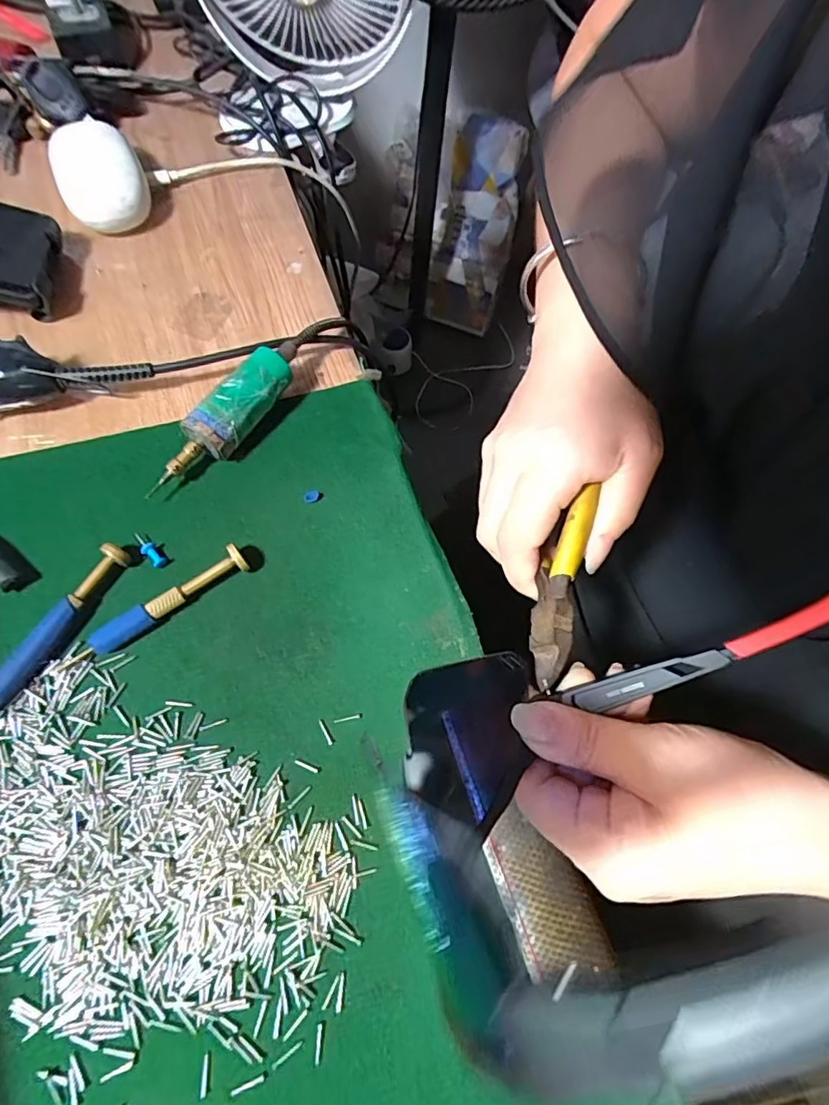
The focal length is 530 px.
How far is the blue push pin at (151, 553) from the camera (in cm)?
27.1
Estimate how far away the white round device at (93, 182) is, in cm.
37.9
